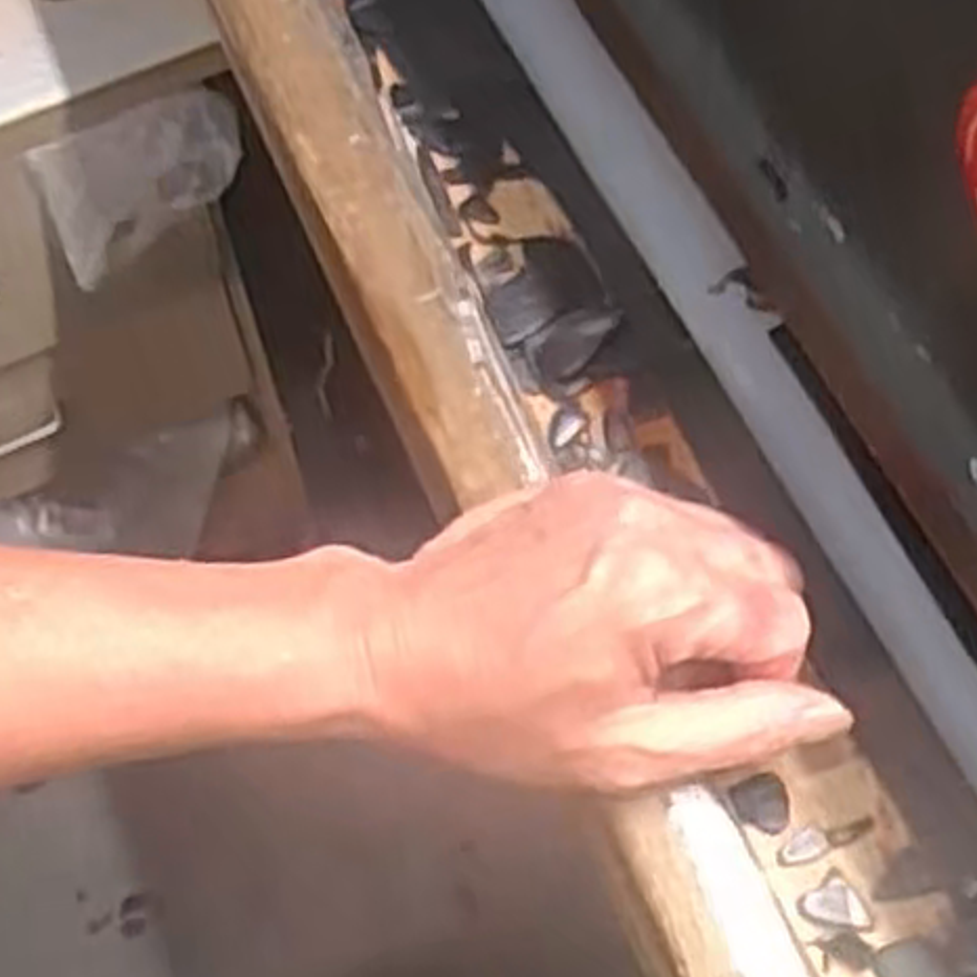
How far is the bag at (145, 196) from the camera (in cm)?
87.6
